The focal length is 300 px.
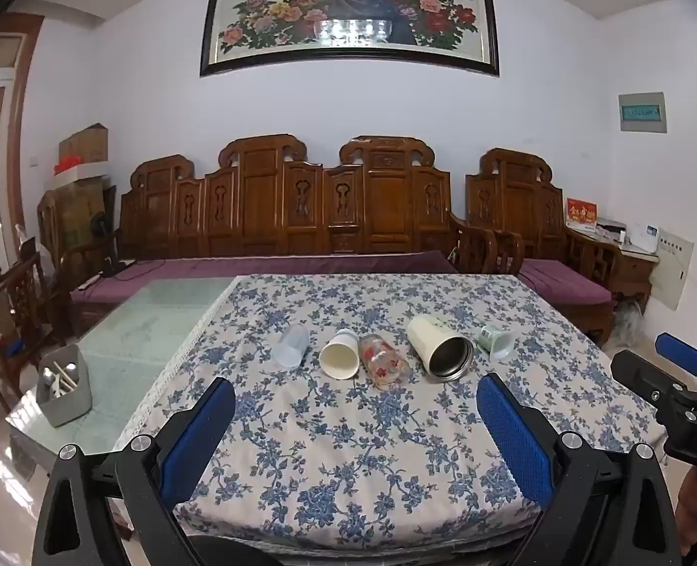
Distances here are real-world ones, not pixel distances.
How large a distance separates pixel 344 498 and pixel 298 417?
0.154 meters

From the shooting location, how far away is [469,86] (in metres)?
1.395

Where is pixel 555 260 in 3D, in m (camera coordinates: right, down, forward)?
(1.269, -0.150, 1.539)

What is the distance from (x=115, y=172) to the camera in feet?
5.123

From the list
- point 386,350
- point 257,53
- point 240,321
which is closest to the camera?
point 386,350

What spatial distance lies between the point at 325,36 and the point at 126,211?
1666 mm

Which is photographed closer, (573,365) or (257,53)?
(573,365)

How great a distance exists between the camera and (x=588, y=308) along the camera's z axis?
1069 millimetres

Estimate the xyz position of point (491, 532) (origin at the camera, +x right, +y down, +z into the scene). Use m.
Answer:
(0.190, 0.334, 0.264)

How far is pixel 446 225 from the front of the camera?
5.191 feet

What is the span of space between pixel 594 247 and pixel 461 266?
2.721ft

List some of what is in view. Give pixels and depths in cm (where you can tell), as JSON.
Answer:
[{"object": "small pale green cup", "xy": [497, 341], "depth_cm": 53.6}, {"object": "floral tablecloth", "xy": [358, 451], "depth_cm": 36.6}, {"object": "clear plastic cup", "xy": [291, 346]}, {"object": "cream steel-lined tumbler", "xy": [438, 349]}, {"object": "white paper cup", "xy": [340, 356], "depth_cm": 50.4}, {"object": "glass-topped table", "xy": [152, 323]}]

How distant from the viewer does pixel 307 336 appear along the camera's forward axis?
0.583 m

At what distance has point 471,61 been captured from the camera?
131.5 centimetres

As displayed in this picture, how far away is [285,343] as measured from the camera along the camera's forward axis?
1.810 feet

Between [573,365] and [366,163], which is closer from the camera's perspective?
[573,365]

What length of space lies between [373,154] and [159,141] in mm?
1380

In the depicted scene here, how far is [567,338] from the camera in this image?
0.592 meters
